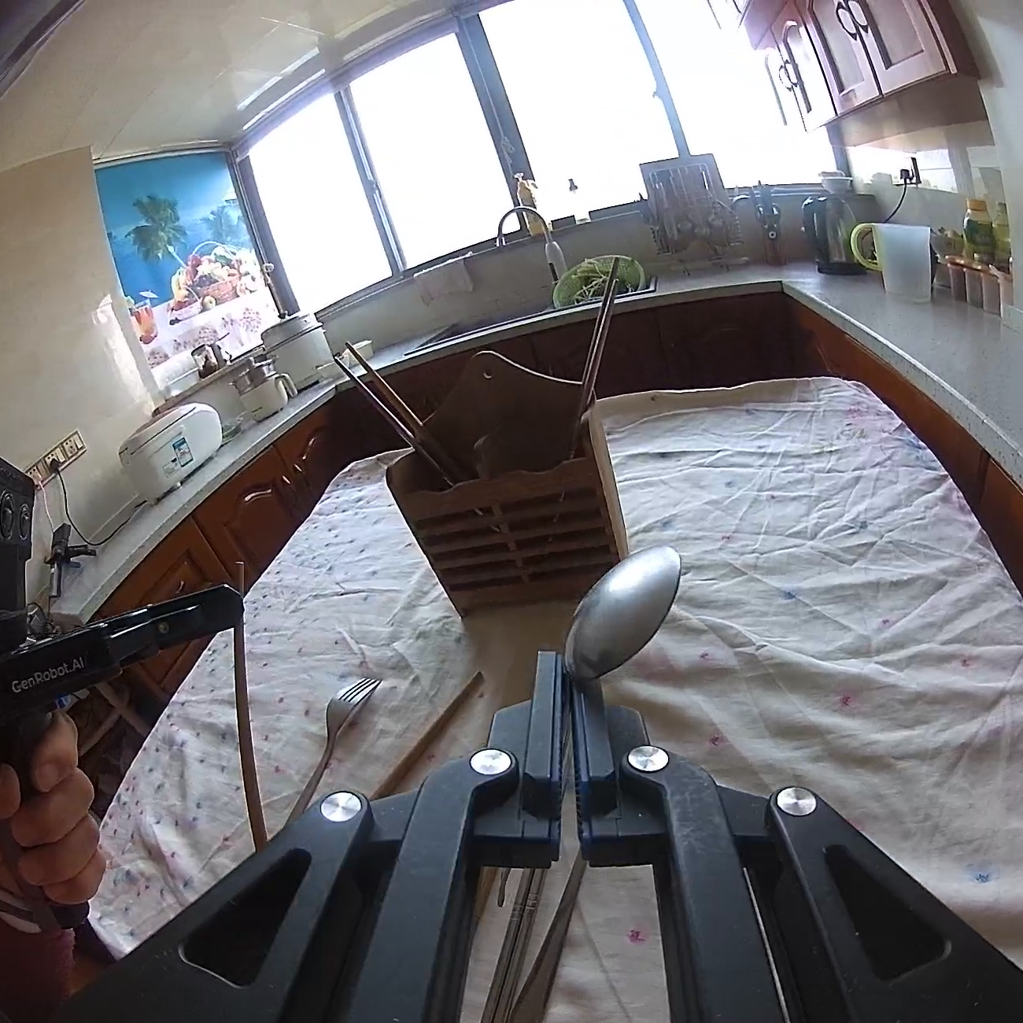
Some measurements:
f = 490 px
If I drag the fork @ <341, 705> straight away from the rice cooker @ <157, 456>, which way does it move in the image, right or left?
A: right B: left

A

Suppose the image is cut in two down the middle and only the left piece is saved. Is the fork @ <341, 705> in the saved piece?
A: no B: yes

B

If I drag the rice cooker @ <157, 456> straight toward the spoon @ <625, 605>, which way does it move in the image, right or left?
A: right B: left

A

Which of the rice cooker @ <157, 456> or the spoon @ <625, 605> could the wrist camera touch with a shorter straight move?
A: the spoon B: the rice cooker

A

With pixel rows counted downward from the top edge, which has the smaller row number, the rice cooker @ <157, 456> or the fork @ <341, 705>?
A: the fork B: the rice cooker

B

